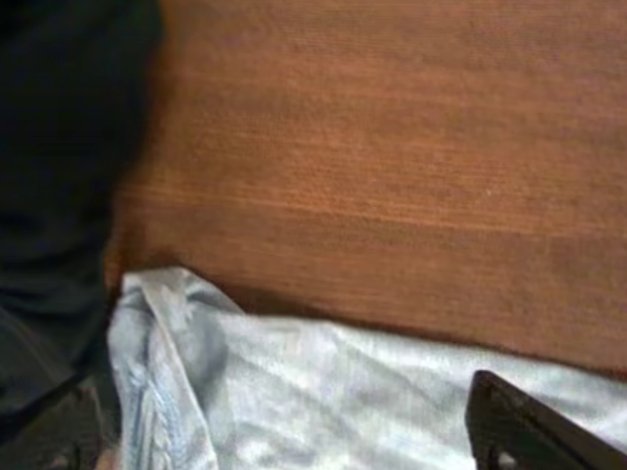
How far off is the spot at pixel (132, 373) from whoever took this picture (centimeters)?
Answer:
17.7 cm
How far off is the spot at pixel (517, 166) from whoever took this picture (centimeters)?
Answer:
18.7 cm
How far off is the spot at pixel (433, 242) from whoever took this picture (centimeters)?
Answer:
18.5 cm
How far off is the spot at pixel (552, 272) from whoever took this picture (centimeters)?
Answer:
18.2 cm
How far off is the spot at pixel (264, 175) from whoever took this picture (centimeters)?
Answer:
19.1 cm
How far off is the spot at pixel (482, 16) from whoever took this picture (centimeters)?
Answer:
19.6 cm
